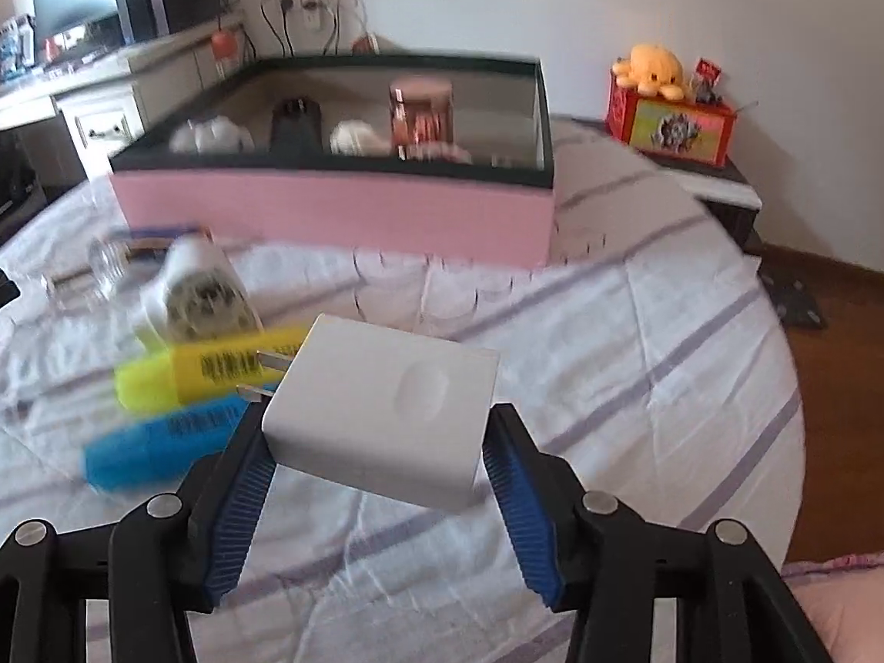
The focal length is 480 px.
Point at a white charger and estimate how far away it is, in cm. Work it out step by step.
Position in the image: (387, 410)
Edge pixels: (277, 390), (483, 434)
Size in the image = sqrt((483 - 277)**2 + (434 - 390)**2) = 211 px
Actual size ~ 4.8 cm
Distance from the camera = focal length * actual size / size in the image = 480 * 4.8 / 211 = 10.9 cm
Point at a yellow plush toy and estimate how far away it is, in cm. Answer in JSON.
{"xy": [647, 69], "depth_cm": 91.3}
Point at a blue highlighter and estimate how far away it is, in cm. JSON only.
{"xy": [164, 445], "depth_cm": 15.8}
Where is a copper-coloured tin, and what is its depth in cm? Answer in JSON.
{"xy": [420, 110], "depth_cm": 30.7}
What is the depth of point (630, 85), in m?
0.95
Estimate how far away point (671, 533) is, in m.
0.07
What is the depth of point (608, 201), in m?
0.28
